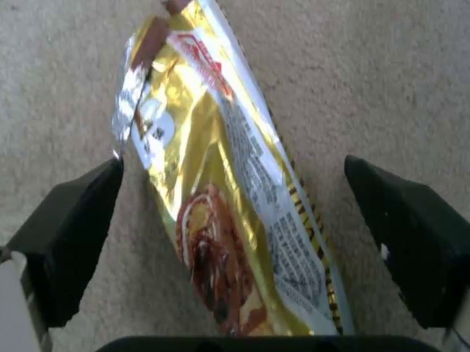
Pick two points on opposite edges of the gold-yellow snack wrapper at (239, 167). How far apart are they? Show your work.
Physical span ≈ 6.1 cm
Edge pixels: (158, 204), (283, 147)
Apparent span = √((283 − 158)² + (204 − 147)²) = 137 px
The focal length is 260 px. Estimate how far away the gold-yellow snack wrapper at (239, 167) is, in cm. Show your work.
Distance from the camera = focal length × physical span / apparent span = 260 × 6.1 / 137 = 11.6 cm
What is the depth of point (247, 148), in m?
0.12
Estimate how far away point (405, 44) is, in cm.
14.5
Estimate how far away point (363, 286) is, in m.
0.14
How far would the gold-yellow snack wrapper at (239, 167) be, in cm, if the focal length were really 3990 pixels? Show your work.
Distance from the camera = focal length × physical span / apparent span = 3990 × 6.1 / 137 = 177.7 cm
